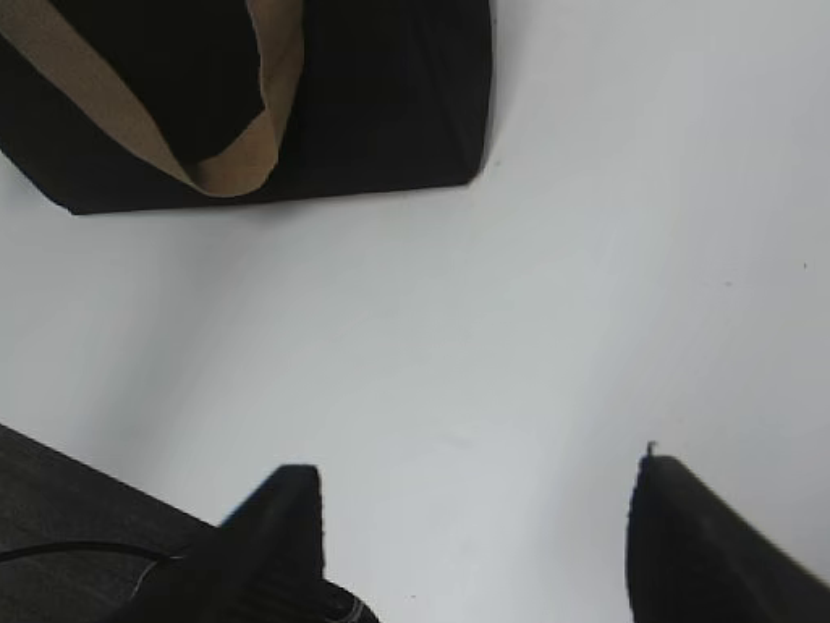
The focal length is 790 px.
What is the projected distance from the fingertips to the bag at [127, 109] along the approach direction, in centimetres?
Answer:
29.8 cm
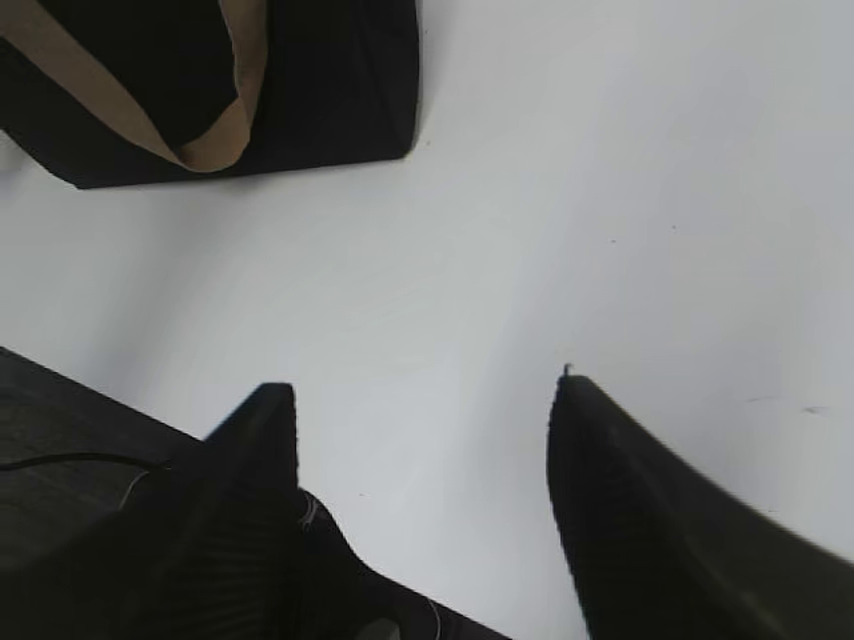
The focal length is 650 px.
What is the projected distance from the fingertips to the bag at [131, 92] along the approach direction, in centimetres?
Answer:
29.9 cm
